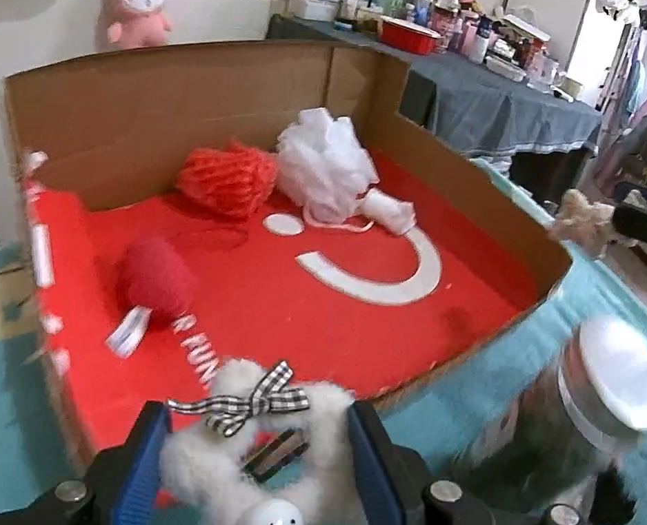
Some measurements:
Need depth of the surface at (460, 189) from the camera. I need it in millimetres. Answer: 387 mm
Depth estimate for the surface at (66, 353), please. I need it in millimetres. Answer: 188 mm
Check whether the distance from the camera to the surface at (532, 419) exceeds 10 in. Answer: no
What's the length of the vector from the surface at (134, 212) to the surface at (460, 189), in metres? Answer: 0.30 m
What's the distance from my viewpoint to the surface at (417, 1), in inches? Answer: 49 in
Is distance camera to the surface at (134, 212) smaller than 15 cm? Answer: no
